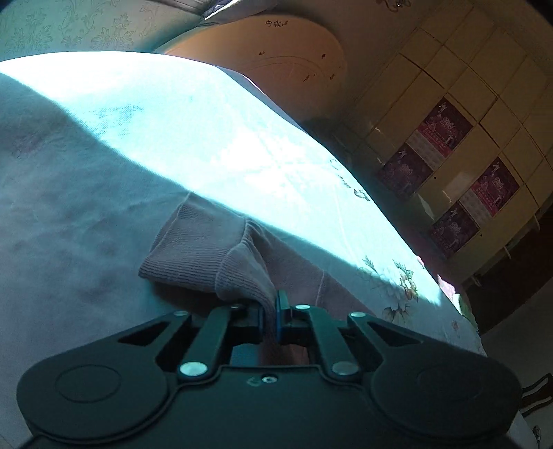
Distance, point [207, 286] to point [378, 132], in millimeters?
Around 2405mm, point to point.
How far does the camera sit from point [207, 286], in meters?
It's 0.124m away.
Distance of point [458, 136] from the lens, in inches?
67.1in from the camera.
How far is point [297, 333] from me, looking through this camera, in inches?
Looks like 3.9in.
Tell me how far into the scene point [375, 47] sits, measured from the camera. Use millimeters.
Around 1392mm.
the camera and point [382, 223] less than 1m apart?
Yes.
